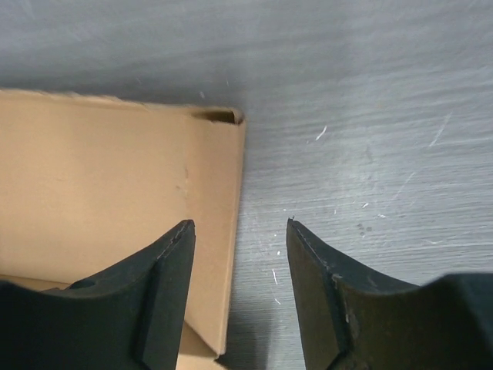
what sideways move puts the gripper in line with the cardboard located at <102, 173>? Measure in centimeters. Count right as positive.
-12.3
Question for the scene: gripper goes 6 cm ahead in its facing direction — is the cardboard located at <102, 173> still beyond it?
yes
